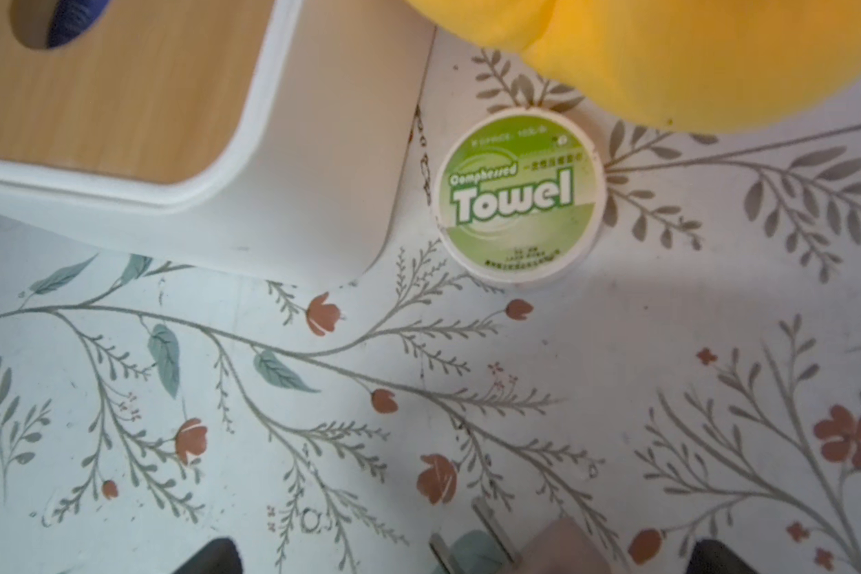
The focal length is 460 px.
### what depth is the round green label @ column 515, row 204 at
approximately 12.2 cm

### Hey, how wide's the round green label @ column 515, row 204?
approximately 4.1 cm

